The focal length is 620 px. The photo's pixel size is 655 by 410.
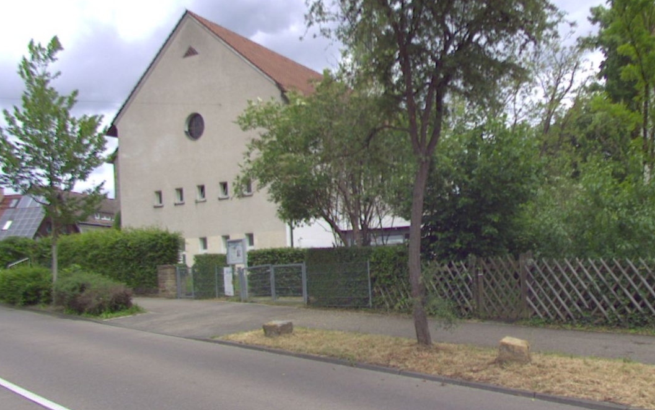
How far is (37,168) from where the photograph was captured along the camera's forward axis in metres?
21.1

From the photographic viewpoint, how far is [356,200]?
531 inches

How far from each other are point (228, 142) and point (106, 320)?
63.8ft

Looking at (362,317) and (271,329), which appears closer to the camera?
(271,329)

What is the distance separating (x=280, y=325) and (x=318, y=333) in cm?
190

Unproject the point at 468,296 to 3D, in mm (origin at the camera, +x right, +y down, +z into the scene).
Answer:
(2828, 1770, 12062)

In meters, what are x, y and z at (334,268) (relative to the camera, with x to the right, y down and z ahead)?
(0.20, 1.55, 15.34)

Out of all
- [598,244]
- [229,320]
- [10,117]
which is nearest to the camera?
[598,244]

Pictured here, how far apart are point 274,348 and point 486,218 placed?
5.31 metres

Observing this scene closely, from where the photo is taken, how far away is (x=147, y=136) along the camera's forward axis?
38.3 metres

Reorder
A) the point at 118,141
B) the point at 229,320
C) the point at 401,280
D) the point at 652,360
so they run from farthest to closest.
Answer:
1. the point at 118,141
2. the point at 229,320
3. the point at 401,280
4. the point at 652,360

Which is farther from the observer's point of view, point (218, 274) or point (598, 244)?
point (218, 274)

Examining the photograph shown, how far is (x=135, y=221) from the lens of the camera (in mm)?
38444

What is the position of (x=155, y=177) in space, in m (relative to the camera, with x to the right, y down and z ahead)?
(-9.86, -1.51, 37.73)

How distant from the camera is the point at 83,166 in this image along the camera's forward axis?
22037mm

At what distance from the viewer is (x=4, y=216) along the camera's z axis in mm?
72004

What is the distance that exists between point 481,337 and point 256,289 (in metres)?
12.9

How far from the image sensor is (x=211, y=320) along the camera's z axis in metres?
15.0

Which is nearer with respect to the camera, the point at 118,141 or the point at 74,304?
the point at 74,304

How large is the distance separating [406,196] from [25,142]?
11.8 metres

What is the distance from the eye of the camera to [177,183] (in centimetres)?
3682

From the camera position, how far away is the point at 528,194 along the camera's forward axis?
11.9m

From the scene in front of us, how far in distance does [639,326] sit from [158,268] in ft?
57.2
